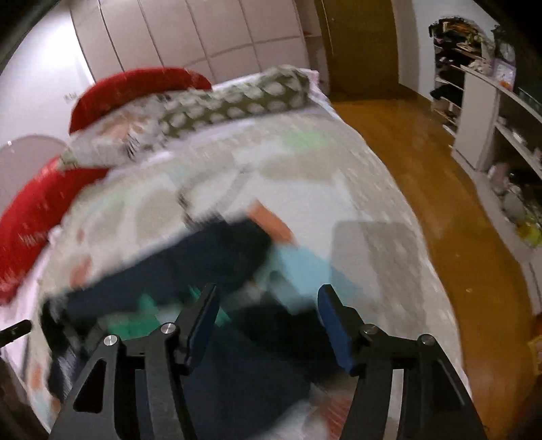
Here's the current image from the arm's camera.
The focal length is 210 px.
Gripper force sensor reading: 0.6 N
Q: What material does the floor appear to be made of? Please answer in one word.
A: Wood
Q: what depth is the bedspread at [305, 176] at
[inches] Roughly is fine.
A: Maybe 10 inches.
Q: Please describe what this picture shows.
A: The picture shows a bedroom in which dark garments are spread across a bed, with black gripper fingers in the foreground and a shelf unit to the right.
Q: How far does the camera sit from the pants at [190, 267] in inches? Roughly is fine.
A: The pants at [190, 267] sit about 9 inches away.
Q: So is the patterned pillow at [237, 102] further from the camera than 7 inches, would you say? (Y/N)
A: Y.
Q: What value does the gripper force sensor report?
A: The gripper force sensor reports 0.6 N.
Q: Which is more close to camera, pixel [240, 156] or pixel [146, 150]?
A: The closer one is pixel [240, 156].
